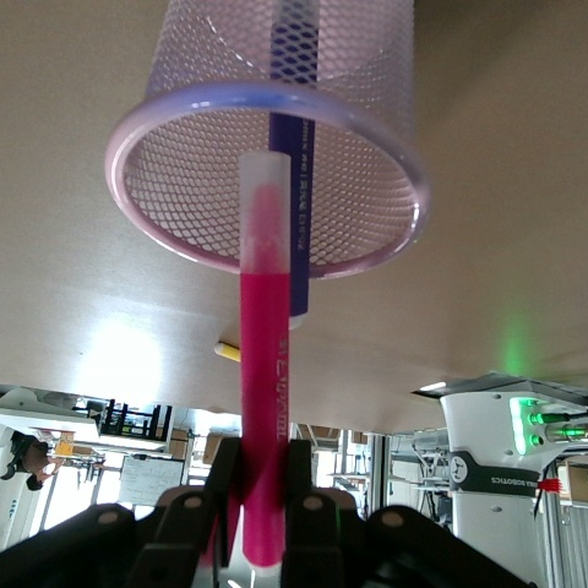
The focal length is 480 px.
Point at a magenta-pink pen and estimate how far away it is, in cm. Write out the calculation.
Position in the image: (265, 170)
Endpoints: (241, 361), (288, 361)
Size in the image = 288 − 241 = 47 px
True size ≈ 1.3 cm
Depth = focal length × true size ÷ size in the image = 480 × 1.3 ÷ 47 = 13.3 cm
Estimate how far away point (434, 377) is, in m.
0.66
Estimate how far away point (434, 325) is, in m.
0.47
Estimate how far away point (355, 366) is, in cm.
64.4
